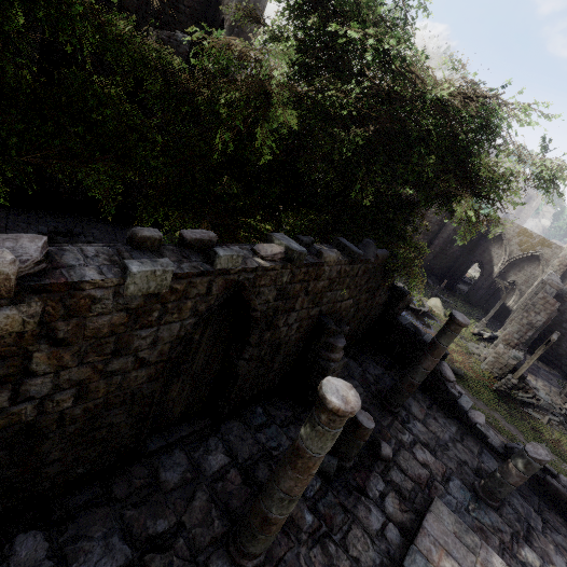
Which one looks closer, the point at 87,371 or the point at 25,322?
the point at 25,322

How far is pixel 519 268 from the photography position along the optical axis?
3718 centimetres

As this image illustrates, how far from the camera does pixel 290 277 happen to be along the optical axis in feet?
22.9

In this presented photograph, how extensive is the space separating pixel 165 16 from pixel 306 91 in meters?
20.4

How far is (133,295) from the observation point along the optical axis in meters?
4.41

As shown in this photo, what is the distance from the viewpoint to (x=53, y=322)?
12.6 ft

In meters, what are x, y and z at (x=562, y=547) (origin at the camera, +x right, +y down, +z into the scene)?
(7.80, 7.33, 10.01)

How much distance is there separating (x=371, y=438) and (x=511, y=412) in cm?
1370

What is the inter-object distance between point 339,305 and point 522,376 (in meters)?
18.4

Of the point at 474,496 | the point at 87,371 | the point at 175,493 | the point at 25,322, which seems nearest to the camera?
the point at 25,322

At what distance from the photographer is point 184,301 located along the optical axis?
17.0 ft

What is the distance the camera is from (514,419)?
61.3ft

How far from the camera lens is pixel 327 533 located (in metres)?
7.46

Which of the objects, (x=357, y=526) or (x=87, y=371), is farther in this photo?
(x=357, y=526)

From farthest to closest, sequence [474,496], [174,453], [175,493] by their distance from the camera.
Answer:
[474,496] > [174,453] > [175,493]

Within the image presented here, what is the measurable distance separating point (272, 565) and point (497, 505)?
7.30 meters

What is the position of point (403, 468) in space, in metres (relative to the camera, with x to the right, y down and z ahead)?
(3.39, 5.16, 9.98)

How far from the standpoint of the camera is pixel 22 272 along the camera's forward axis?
3357 millimetres

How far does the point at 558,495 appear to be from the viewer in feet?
36.8

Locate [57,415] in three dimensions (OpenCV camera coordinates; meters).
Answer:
(-3.06, 1.78, 4.82)

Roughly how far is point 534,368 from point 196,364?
96.6 ft

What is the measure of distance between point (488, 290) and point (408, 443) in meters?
34.6

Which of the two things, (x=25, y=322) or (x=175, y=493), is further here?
(x=175, y=493)
